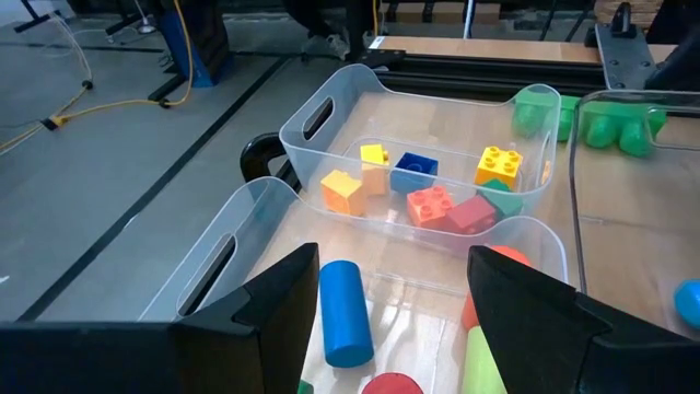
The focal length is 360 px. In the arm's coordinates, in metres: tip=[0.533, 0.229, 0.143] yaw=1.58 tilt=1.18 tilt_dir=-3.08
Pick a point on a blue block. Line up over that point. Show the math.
Blue block: at (407, 182)
Going straight down, the gripper lands at: (398, 372)
Gap right in the picture ≈ 0.019 m
Gap up in the picture ≈ 0.127 m
Picture right, in the arm's axes = (cos(yaw), sin(yaw)) = (cos(1.58), sin(1.58)) = (-0.009, 1.000)
Picture up, in the arm's axes = (-sin(yaw), cos(yaw)) = (-1.000, -0.009)
Move = gap right × picture right + gap up × picture up = 0.019 × (-0.009, 1.000) + 0.127 × (-1.000, -0.009) = (-0.127, 0.018) m
Goal = tip + move = (0.533, 0.229) + (-0.127, 0.018) = (0.406, 0.247) m
Length of the move = √((-0.127)² + 0.018²) = 0.128 m
Lined up before moving (within 0.02 m)? 0.128 ≥ 0.02, so no
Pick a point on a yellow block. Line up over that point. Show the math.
Yellow block: at (499, 164)
Going straight down, the gripper lands at: (398, 372)
Gap right in the picture ≈ 0.105 m
Gap up in the picture ≈ 0.182 m
Picture right, in the arm's axes = (cos(yaw), sin(yaw)) = (cos(1.58), sin(1.58)) = (-0.009, 1.000)
Picture up, in the arm's axes = (-sin(yaw), cos(yaw)) = (-1.000, -0.009)
Move = gap right × picture right + gap up × picture up = 0.105 × (-0.009, 1.000) + 0.182 × (-1.000, -0.009) = (-0.183, 0.103) m
Goal = tip + move = (0.533, 0.229) + (-0.183, 0.103) = (0.350, 0.332) m
Length of the move = √((-0.183)² + 0.103²) = 0.210 m
Lined up before moving (within 0.02 m)? 0.210 ≥ 0.02, so no
